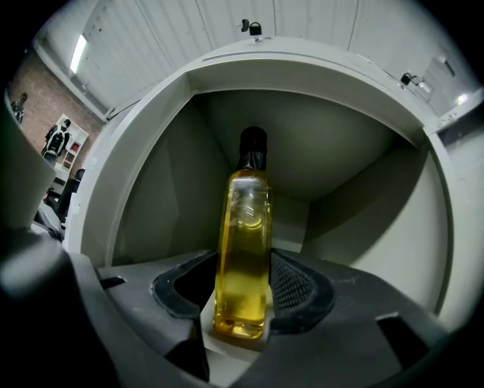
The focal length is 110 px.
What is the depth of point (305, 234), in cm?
36.2
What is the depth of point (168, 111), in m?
0.074
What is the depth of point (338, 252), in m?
0.168
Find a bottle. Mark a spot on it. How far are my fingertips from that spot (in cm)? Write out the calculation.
Where the fingertips would meet: pixel (236, 245), depth ~ 10.7 cm
Bottle: pixel (243, 242), depth ~ 8.4 cm
Forward = object depth - fingertip depth = 8.4 - 10.7 = -2.3 cm
Right of the fingertips ~ 0.7 cm
Down from the fingertips ~ -1.4 cm
Total distance = sqrt(forward**2 + right**2 + down**2) = sqrt((-2.3)**2 + 0.7**2 + (-1.4)**2) = 2.8 cm
